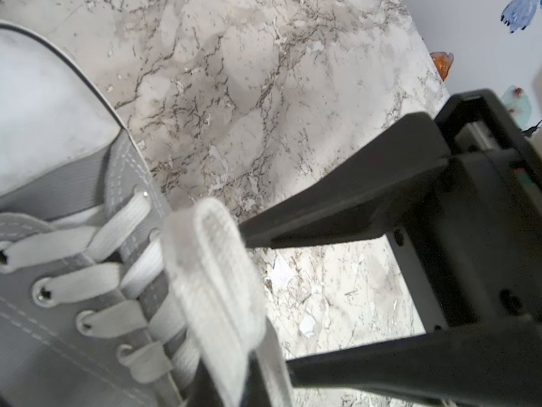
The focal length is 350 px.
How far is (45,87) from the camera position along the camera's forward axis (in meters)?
0.102

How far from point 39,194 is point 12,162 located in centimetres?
1.2

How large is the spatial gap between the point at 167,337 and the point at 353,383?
6.2cm

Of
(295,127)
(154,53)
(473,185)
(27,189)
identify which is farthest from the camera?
(295,127)

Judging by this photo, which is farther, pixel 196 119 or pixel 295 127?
pixel 295 127

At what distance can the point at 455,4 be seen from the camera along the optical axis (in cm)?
54.7

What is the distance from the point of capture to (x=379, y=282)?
307 mm

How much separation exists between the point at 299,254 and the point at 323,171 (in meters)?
0.072

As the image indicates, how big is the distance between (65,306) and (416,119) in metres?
0.133

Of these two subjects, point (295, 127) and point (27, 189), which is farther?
point (295, 127)

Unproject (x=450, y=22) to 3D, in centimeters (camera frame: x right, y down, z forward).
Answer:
(27.5, -26.6, 56.3)

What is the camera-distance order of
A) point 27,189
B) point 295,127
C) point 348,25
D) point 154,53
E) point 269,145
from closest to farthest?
1. point 27,189
2. point 154,53
3. point 269,145
4. point 295,127
5. point 348,25

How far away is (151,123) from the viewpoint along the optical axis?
0.177m

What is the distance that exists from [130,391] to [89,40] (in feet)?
0.490

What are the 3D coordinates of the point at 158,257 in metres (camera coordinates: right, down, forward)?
(-0.039, 0.017, 0.115)

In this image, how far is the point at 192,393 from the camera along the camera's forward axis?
79mm

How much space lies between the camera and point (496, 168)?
0.390 feet

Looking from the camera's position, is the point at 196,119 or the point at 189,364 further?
the point at 196,119

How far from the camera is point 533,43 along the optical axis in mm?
534

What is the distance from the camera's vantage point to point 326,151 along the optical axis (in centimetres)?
29.3

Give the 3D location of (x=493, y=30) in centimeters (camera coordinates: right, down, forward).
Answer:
(32.4, -24.3, 54.6)

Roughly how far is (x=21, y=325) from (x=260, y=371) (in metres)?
0.075

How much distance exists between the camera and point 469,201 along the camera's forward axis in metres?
0.119
